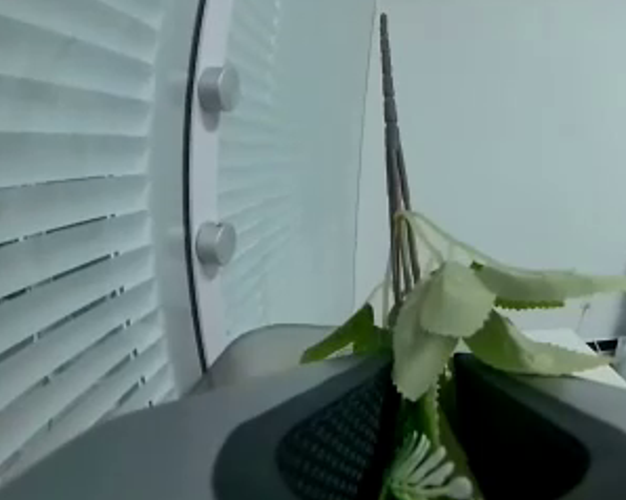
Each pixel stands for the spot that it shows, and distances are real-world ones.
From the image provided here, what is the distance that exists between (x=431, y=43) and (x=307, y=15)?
1078mm

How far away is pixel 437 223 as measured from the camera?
4.416 feet

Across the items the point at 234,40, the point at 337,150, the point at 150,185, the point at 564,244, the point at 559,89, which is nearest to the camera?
the point at 150,185

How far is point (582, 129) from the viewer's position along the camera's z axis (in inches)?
42.35

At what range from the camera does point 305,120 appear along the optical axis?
50.7 cm

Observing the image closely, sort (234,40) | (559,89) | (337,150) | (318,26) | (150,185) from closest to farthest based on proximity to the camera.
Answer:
(150,185) → (234,40) → (318,26) → (337,150) → (559,89)

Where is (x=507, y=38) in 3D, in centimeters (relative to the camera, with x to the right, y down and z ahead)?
(84.4, -99.0, 106.9)

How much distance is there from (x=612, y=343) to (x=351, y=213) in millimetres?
1732

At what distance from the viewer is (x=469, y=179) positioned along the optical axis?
1270 mm

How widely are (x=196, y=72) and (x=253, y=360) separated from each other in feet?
0.736

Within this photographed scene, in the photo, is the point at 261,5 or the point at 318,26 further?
the point at 318,26

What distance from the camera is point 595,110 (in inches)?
40.62

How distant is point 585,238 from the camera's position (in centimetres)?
120.4

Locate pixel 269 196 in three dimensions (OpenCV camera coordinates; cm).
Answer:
(-5.5, -6.6, 41.1)

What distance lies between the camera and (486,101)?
3.828ft

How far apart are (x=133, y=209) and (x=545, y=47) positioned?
171.4 cm

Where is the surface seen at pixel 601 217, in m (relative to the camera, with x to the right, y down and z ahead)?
(1.435, -0.124, 1.154)

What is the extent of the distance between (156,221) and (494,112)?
1442 millimetres

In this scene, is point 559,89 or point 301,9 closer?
point 301,9

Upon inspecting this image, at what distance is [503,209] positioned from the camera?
4.161 feet

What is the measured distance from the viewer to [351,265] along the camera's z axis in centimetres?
128.7

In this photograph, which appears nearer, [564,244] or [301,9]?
[301,9]

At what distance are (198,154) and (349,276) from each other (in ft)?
3.492
